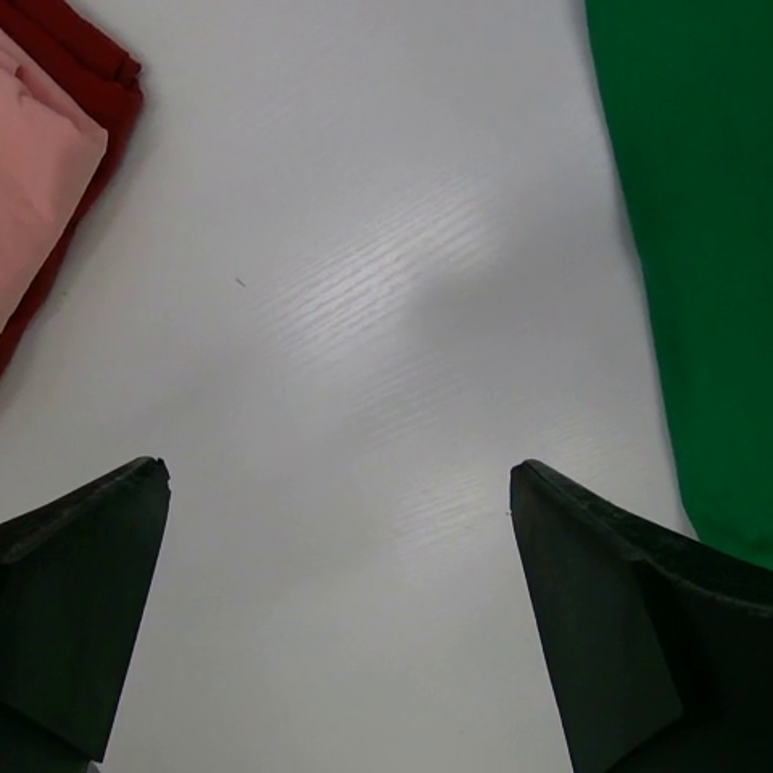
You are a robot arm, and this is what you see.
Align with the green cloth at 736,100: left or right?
right

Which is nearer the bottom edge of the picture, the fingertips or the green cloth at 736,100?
the fingertips

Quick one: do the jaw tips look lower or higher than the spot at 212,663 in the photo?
higher

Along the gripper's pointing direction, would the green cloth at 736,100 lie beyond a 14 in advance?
no

